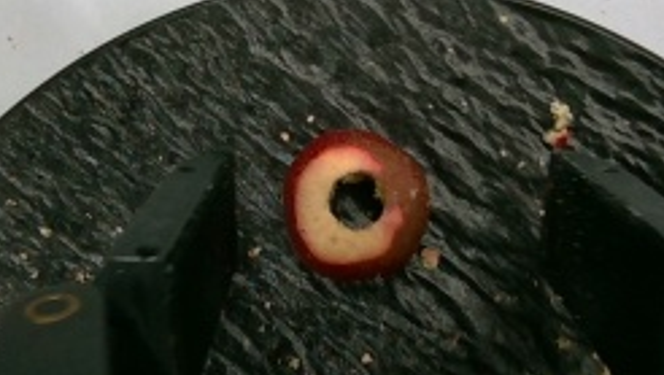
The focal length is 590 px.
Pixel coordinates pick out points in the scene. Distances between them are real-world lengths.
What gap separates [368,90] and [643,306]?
0.235 ft

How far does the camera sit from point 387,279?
12.5 centimetres

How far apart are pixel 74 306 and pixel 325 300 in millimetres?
68

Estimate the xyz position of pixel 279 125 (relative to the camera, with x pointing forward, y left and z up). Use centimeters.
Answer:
(12.7, 1.1, 1.4)

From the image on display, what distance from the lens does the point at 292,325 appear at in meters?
0.125

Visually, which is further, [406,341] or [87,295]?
[406,341]

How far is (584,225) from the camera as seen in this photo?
3.27 inches

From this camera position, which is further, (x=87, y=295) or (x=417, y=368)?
(x=417, y=368)

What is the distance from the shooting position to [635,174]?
11.7 cm

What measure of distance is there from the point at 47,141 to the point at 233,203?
0.053 m

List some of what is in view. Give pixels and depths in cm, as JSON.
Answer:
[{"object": "plate", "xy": [103, 125], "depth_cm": 12.6}]

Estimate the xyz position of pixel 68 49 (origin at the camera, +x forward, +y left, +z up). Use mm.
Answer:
(152, 69, 36)

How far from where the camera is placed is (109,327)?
6.3 cm

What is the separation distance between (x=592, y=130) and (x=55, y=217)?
11.4 centimetres

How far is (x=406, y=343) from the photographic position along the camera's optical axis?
12.3 cm

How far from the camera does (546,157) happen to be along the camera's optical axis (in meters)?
0.121

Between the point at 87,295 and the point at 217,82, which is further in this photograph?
the point at 217,82

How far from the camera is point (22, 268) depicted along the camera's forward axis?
0.125 m
